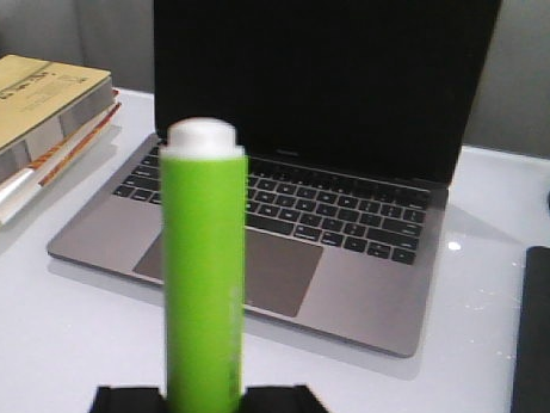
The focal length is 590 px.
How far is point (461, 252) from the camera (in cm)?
48.6
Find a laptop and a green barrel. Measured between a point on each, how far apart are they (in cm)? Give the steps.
Laptop: at (316, 179), depth ≈ 55.2 cm
Green barrel: at (203, 300), depth ≈ 10.1 cm
Difference across the image ≈ 14.7 cm
Depth difference = 55.2 − 10.1 = 45.1 cm
Distance = √(difference across the image² + depth difference²) = √(14.7² + 45.1²) = 47.4 cm
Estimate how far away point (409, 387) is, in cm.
39.1
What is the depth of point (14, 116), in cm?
54.4
